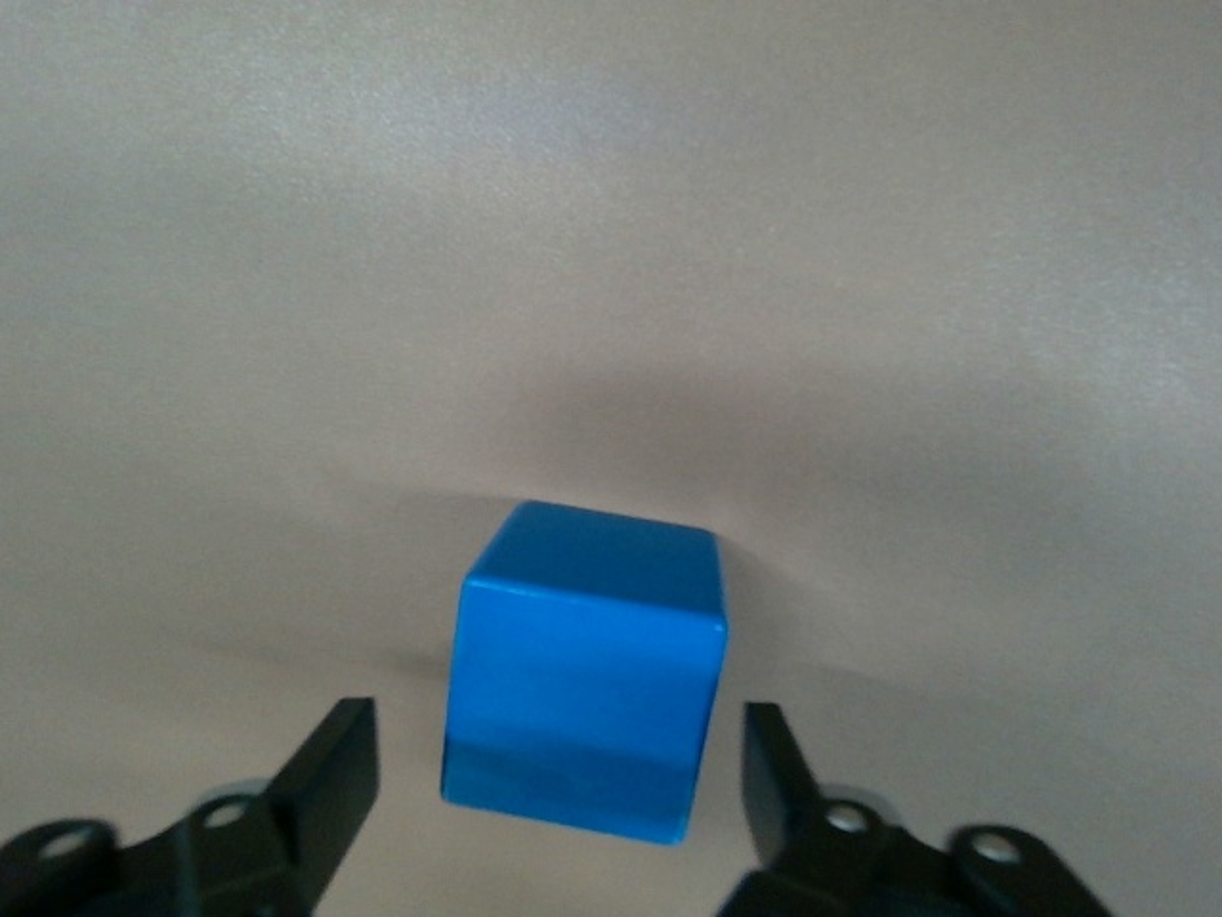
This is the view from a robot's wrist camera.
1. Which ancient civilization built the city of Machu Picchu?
Machu Picchu was built by the Inca.
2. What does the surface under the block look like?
Plain, greyish-beige, with a slight sheen
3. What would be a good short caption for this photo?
Blue block between gripper fingers
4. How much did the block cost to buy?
Can't tell from the photo
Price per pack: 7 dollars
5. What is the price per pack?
The price per pack is 7 dollars.
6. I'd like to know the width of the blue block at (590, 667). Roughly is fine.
5 centimetres
